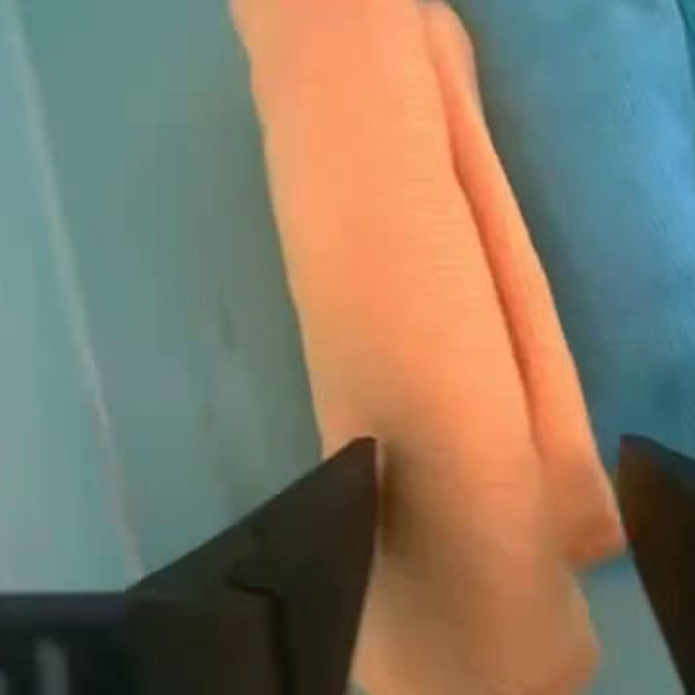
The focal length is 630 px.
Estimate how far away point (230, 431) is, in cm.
14.2
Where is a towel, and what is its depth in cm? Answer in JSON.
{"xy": [431, 340], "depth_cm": 10.8}
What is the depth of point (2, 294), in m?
0.141
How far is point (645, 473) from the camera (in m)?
0.093
